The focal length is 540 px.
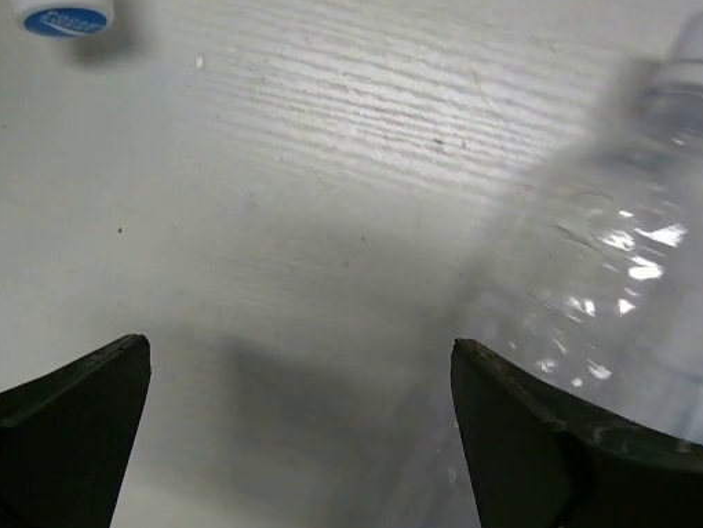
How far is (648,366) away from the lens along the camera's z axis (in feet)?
0.633

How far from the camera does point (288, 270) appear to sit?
20.0cm

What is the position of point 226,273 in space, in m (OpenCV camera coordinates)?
(-0.047, 0.004, 0.202)

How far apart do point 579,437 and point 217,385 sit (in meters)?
0.155

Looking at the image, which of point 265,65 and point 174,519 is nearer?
point 265,65

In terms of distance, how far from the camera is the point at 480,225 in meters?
0.192

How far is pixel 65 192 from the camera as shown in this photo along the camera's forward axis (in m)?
0.204

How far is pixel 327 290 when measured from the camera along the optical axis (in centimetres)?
20.0

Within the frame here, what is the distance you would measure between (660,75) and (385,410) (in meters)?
0.146

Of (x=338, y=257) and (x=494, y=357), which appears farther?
(x=338, y=257)

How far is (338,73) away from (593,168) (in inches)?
3.62

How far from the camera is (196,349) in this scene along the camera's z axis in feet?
0.678

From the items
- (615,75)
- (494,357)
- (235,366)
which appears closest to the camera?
(494,357)

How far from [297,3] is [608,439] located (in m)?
0.169

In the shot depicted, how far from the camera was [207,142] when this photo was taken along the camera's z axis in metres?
0.197

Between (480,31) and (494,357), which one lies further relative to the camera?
(480,31)

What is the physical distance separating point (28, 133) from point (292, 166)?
0.105 metres

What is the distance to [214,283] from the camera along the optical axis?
0.666 feet

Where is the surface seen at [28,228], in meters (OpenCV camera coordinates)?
(-0.129, -0.014, 0.207)

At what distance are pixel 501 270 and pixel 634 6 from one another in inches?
3.67

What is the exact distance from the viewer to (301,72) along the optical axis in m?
0.192

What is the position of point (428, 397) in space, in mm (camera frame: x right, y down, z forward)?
(28, 50, 201)

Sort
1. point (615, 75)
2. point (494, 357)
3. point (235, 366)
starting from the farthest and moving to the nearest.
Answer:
point (235, 366) → point (615, 75) → point (494, 357)
